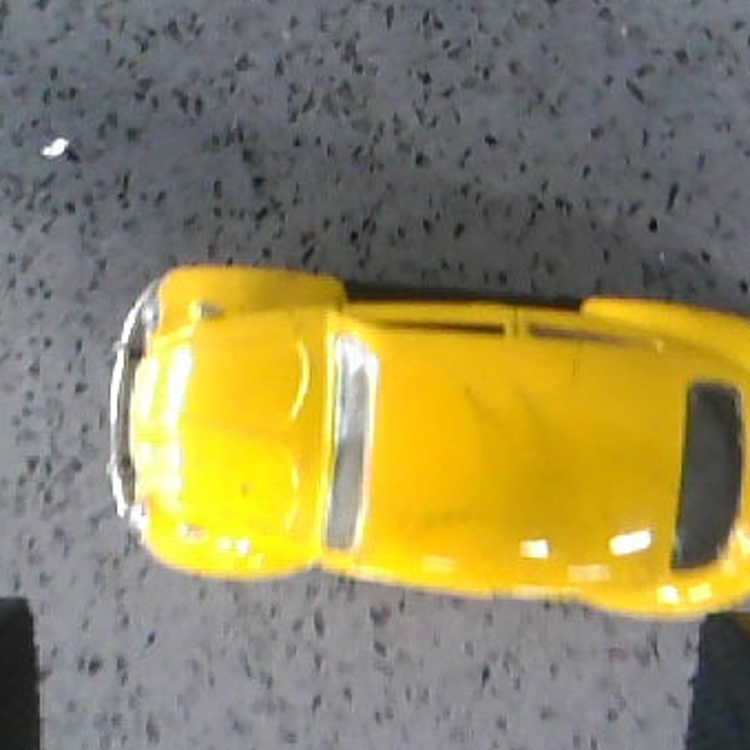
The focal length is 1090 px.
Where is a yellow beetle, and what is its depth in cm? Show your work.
Pixel: (629, 456)
Opposite edges: (459, 592), (486, 301)
Apparent size = sqrt((486 - 459)^2 + (592 - 301)^2) = 292 px
True size ≈ 4.0 cm
Distance = focal length * true size / apparent size = 1090 * 4.0 / 292 = 14.9 cm
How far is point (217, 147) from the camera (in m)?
0.183
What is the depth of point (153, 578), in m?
0.190
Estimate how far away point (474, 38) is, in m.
0.178
